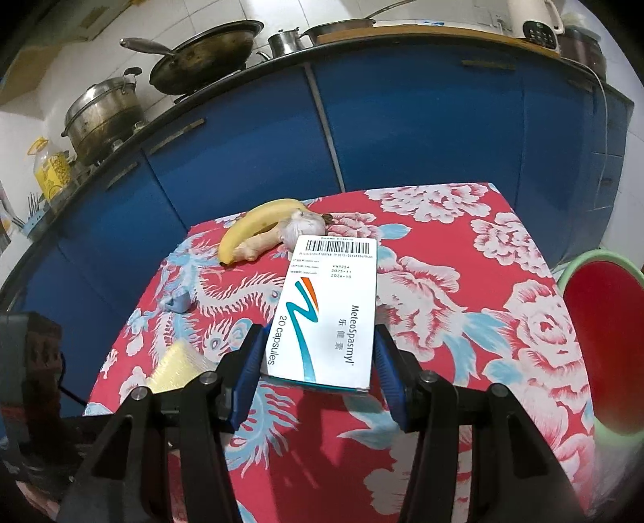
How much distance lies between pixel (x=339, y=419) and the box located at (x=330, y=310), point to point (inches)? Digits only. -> 4
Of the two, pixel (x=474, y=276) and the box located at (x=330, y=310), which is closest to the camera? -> box located at (x=330, y=310)
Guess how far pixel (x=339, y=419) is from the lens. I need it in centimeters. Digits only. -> 15
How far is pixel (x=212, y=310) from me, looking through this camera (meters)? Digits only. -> 0.26
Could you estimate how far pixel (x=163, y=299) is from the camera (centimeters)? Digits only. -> 29
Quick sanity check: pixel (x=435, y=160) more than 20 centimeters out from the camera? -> Yes
